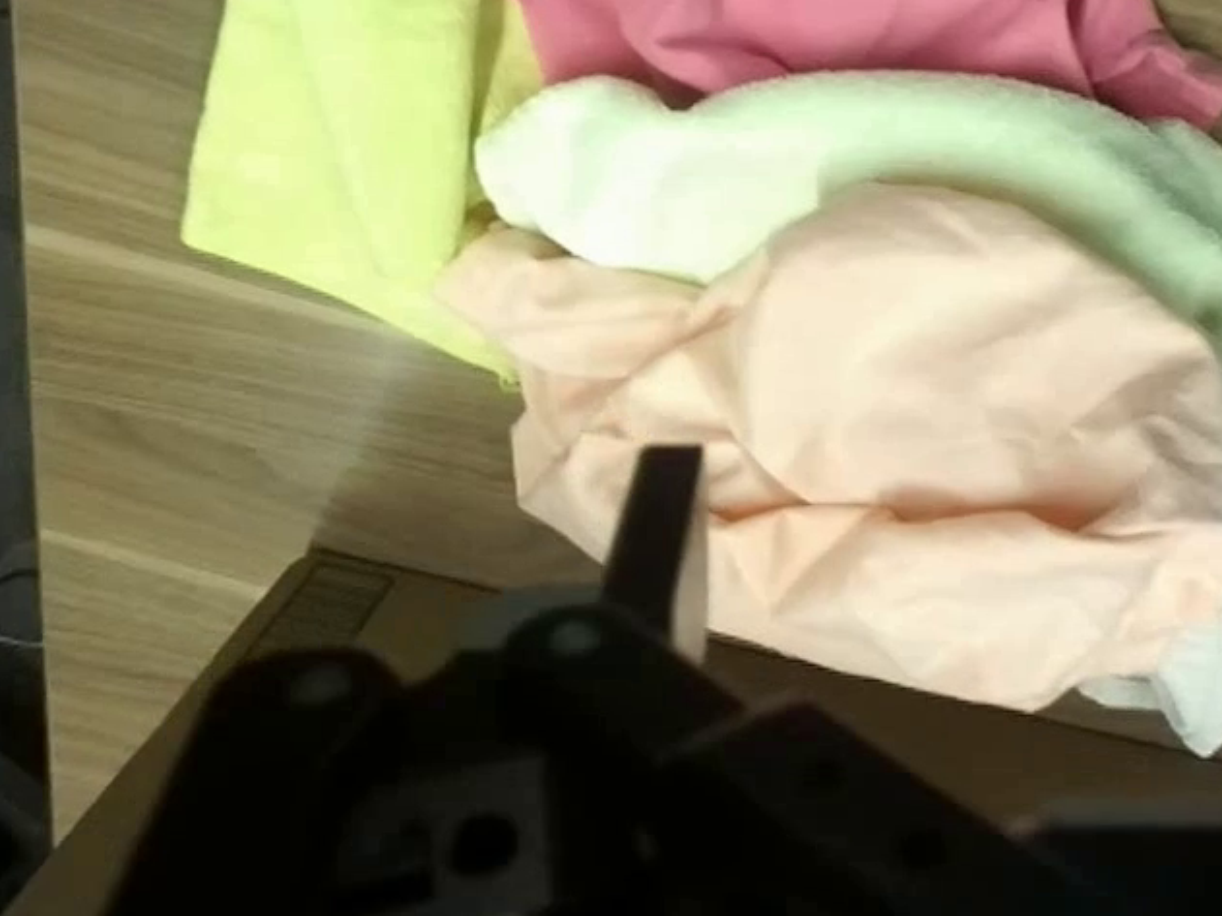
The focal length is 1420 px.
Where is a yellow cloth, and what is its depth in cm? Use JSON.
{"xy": [374, 53], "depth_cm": 51.0}
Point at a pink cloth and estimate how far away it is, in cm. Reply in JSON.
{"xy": [994, 518], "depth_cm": 45.0}
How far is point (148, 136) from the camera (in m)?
0.594
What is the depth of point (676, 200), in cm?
51.0
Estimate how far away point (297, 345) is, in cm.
62.9
